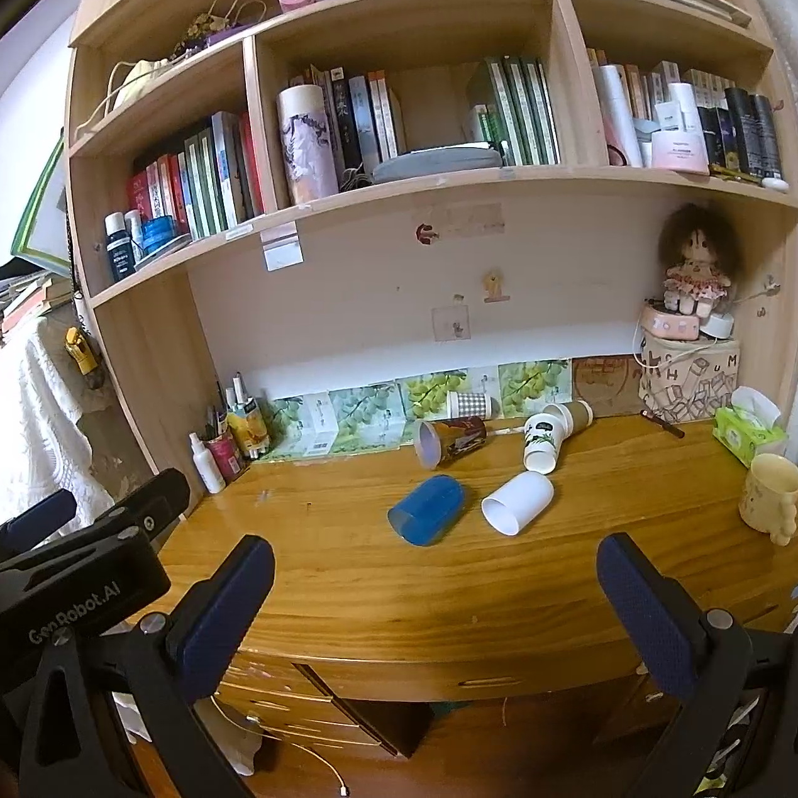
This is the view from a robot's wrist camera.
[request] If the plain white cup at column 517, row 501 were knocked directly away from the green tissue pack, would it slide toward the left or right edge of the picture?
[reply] left
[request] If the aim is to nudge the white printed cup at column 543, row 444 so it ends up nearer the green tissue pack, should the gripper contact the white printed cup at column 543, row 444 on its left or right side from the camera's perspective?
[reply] left
